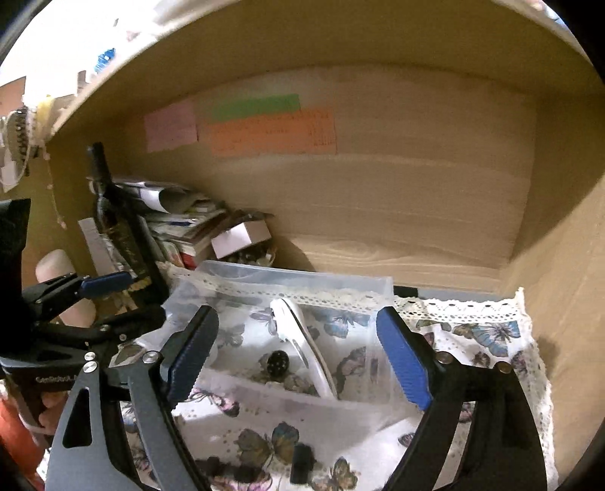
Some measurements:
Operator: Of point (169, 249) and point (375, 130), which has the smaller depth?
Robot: Looks like point (375, 130).
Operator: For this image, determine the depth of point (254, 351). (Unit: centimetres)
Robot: Maybe 26.6 centimetres.
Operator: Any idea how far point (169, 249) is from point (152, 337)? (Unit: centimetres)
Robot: Looks like 17.1 centimetres.
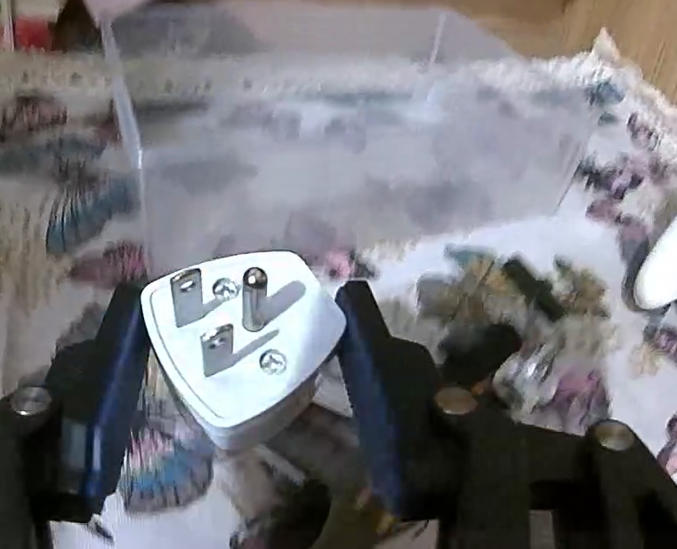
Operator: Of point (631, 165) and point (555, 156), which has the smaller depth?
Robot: Looks like point (555, 156).
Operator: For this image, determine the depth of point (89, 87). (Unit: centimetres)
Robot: Maybe 30.0 centimetres.
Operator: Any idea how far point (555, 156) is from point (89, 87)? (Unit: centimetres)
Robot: Looks like 28.4 centimetres.
